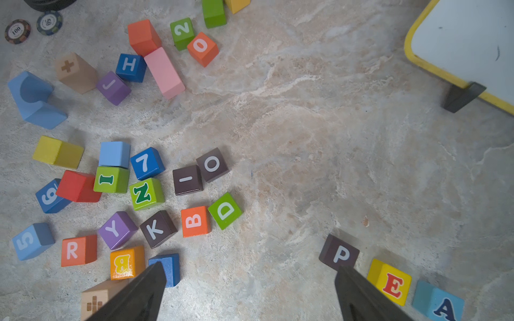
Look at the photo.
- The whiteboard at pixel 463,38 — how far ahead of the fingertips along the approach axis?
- About 160 mm.
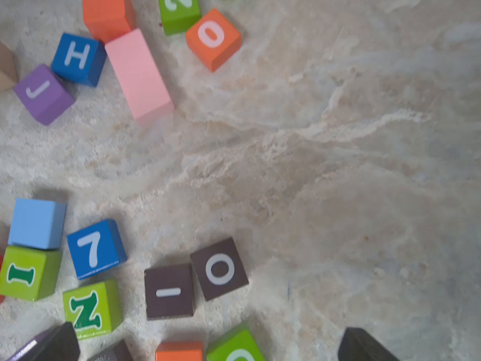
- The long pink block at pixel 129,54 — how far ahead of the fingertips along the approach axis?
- About 161 mm.
